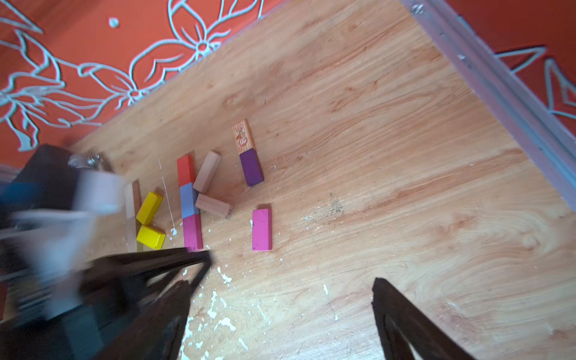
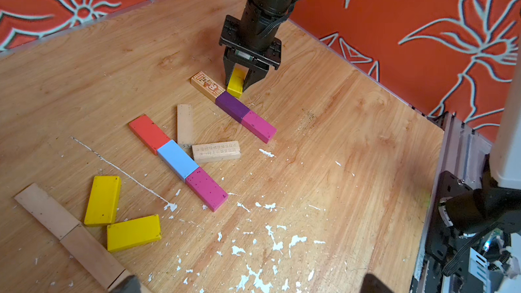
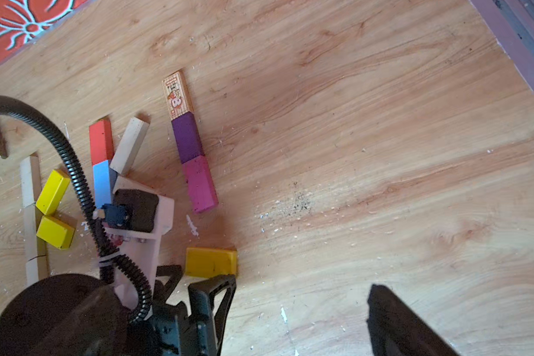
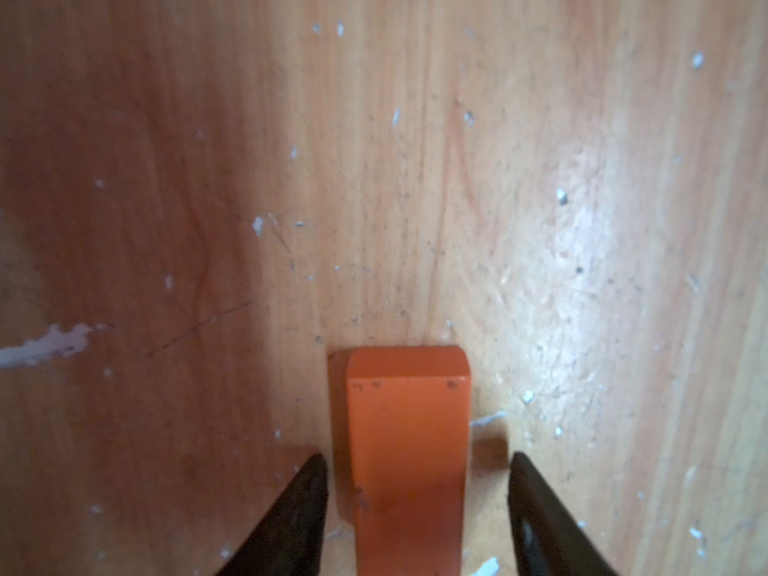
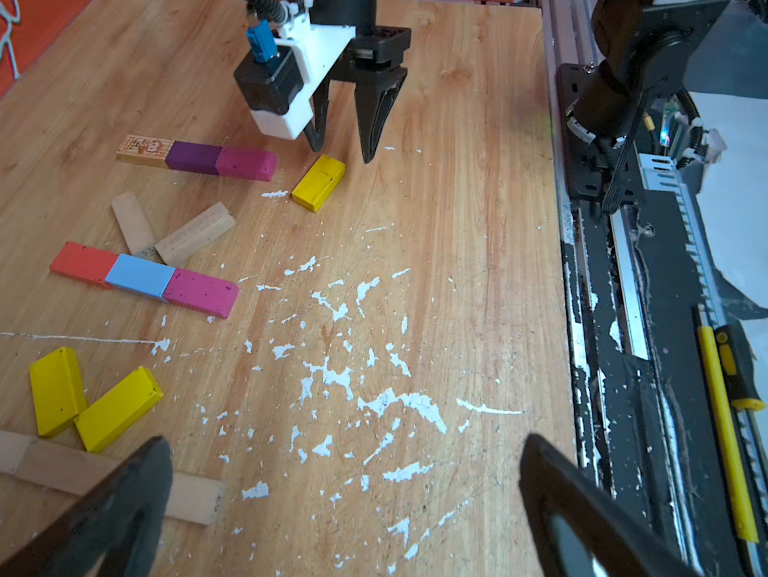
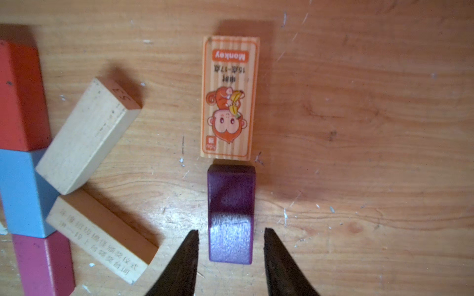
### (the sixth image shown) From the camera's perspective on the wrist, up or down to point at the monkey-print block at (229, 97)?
up

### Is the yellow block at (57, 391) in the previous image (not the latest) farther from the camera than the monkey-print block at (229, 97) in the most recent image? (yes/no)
yes

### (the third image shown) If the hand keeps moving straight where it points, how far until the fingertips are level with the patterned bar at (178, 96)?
31.8 centimetres

